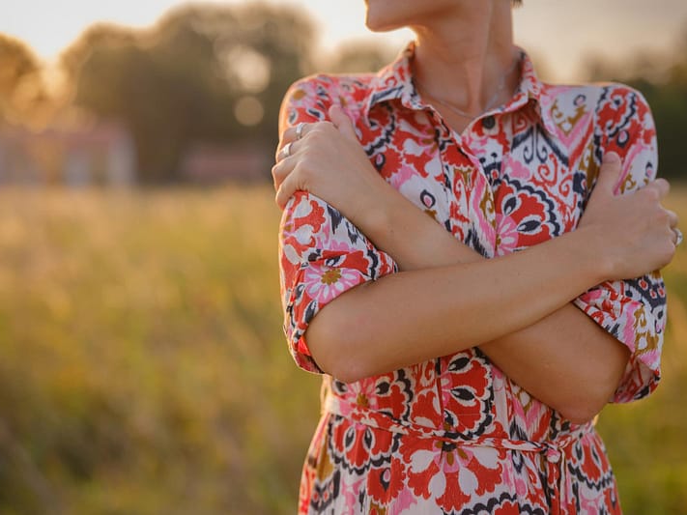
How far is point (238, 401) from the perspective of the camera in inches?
156

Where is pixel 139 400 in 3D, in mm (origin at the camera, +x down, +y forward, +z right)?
(800, 3942, -1140)

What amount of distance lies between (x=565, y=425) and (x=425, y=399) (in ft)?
0.94

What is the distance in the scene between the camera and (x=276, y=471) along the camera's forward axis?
342 cm

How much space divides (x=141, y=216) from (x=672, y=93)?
1295 centimetres

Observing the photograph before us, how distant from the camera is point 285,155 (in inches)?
53.2

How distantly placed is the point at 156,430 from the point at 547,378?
113 inches

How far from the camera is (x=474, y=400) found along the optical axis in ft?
4.17

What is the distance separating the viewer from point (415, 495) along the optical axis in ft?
4.18

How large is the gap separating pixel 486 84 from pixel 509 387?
2.07 ft

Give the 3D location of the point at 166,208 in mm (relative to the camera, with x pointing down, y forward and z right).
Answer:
(-675, 9653, -2422)

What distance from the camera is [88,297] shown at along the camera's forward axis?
5405 mm

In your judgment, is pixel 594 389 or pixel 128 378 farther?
pixel 128 378

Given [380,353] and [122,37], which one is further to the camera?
[122,37]

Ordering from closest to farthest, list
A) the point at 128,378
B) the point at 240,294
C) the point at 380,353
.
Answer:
the point at 380,353 → the point at 128,378 → the point at 240,294

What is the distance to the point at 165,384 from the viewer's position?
13.7 feet

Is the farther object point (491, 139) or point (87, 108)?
point (87, 108)

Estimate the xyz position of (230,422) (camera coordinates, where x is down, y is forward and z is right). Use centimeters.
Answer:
(92, 393, -63)

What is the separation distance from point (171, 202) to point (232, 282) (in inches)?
212

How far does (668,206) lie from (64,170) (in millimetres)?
27492

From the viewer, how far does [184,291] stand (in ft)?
19.1

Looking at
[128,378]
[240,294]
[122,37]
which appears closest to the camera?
[128,378]

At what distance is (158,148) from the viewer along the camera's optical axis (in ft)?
128
